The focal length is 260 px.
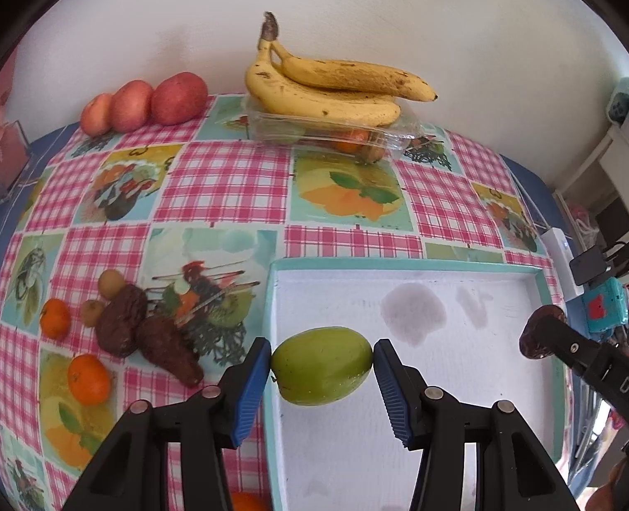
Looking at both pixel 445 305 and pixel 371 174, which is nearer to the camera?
pixel 445 305

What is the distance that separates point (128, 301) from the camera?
14.2 cm

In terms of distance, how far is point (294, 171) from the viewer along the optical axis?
0.241m

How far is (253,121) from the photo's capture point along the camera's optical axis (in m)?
0.210

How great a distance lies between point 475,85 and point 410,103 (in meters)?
0.122

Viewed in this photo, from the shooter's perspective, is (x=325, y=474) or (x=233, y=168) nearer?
(x=325, y=474)

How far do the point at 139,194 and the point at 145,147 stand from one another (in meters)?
0.088

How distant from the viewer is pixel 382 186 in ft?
0.816

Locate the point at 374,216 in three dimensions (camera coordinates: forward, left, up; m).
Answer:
(0.224, -0.054, 0.036)

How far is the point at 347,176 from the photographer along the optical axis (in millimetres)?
248

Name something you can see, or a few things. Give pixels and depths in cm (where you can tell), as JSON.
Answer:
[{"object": "green fruit", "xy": [321, 372], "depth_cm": 9.7}, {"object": "date", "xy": [530, 341], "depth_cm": 10.8}, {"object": "clear plastic box", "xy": [336, 134]}]

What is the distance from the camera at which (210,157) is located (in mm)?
240

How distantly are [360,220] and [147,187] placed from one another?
0.213m

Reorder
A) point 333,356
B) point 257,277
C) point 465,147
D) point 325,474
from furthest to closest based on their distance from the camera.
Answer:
point 465,147 → point 257,277 → point 325,474 → point 333,356

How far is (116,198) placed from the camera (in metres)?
0.200

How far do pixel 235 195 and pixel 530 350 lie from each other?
255mm

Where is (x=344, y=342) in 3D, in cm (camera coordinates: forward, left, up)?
(10.6, -1.3, -3.8)

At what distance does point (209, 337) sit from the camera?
16.1 cm
